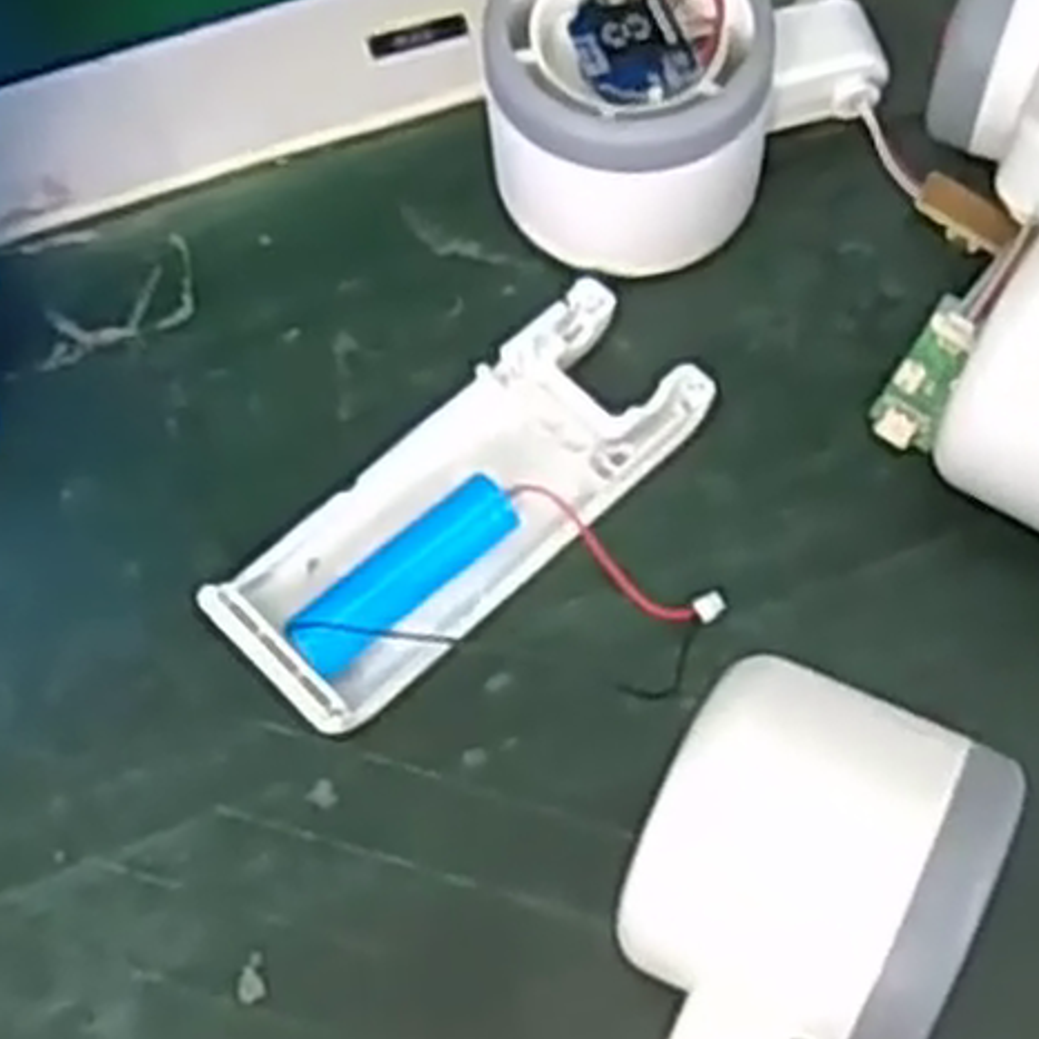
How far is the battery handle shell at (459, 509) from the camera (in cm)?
35.2
